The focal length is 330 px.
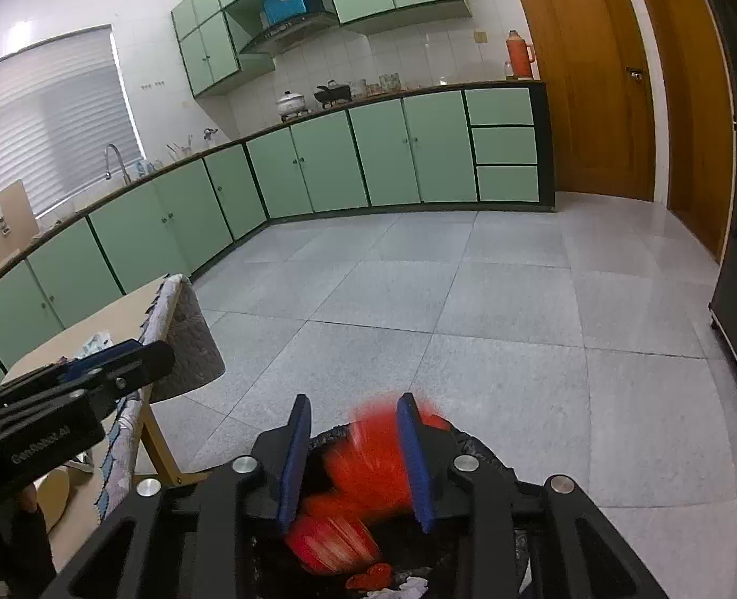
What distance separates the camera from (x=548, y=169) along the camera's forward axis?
1.562 m

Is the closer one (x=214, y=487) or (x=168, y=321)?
(x=214, y=487)

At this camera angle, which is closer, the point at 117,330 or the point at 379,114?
the point at 117,330

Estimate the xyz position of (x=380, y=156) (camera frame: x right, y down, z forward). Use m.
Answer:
(0.083, -0.916, 1.958)

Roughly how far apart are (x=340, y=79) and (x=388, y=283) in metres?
1.942

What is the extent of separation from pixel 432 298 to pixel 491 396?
0.505 meters

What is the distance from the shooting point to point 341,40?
1.990 m

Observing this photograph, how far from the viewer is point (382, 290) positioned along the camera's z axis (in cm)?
132.7

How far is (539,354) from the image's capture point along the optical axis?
855 millimetres

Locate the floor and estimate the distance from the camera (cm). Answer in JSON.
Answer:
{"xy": [512, 329], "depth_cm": 97.3}

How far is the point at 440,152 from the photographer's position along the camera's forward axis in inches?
70.50

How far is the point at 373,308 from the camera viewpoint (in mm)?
1229

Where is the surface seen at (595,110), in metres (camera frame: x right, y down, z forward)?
(1.608, -1.355, 1.591)

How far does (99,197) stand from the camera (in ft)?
4.779

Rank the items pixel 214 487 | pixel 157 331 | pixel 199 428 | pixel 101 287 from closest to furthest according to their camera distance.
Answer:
pixel 214 487 < pixel 157 331 < pixel 199 428 < pixel 101 287

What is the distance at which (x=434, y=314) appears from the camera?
1122 mm

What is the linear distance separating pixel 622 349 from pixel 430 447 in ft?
3.394

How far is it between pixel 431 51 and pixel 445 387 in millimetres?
2296
